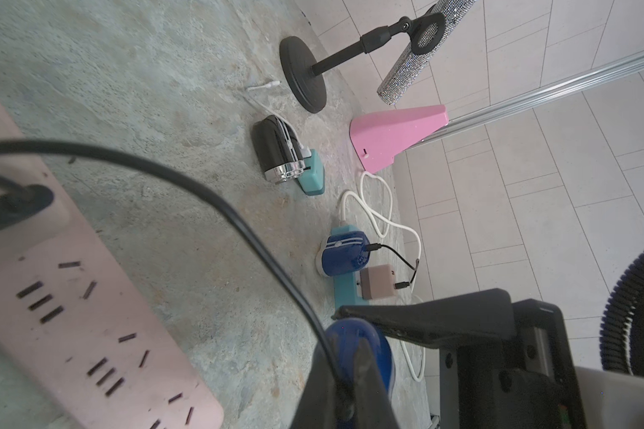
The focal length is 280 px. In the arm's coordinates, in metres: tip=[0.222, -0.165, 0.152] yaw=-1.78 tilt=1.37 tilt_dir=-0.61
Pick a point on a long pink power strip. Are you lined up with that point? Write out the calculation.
Long pink power strip: pixel (45, 289)
Going straight down, the gripper lands at: (111, 374)
Error right in the image ≈ -0.044 m
Error up in the image ≈ 0.028 m
Image right, in the arm's axes = (cos(yaw), sin(yaw)) = (cos(-1.78), sin(-1.78)) = (-0.208, -0.978)
Image up, in the arm's axes = (-sin(yaw), cos(yaw)) = (0.978, -0.208)
Move = error right * image right + error up * image up = -0.044 * (-0.208, -0.978) + 0.028 * (0.978, -0.208) = (0.037, 0.037) m
Goal = tip + move = (0.222, -0.165) + (0.037, 0.037) = (0.259, -0.128) m
Length of the move = sqrt(0.037^2 + 0.037^2) = 0.052 m
Lined up (within 0.02 m)? 0.052 >= 0.02, so no
